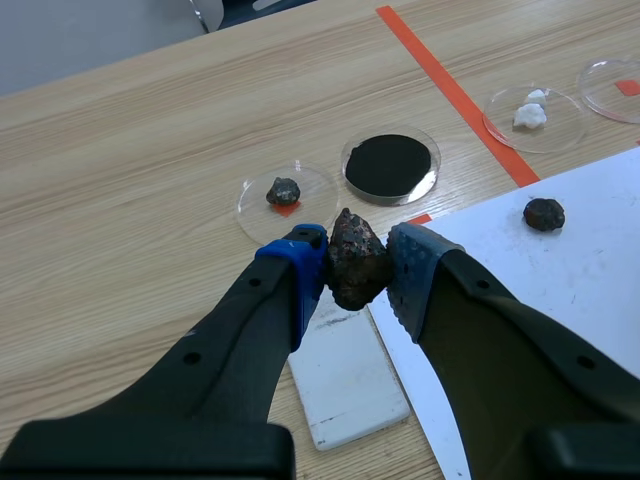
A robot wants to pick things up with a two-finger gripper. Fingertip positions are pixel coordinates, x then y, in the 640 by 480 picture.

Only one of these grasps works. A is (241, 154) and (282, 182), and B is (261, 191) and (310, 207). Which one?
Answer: B

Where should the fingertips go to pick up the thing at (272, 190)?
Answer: [[277, 224], [291, 172]]

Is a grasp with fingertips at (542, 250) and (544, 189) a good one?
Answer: Yes

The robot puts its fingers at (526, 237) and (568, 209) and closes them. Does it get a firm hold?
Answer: Yes

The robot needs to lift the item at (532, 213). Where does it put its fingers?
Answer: [[538, 197], [544, 242]]

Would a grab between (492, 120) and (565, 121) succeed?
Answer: Yes

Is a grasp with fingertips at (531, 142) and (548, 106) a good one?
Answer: No

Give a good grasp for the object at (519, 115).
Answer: [[507, 114], [550, 127]]

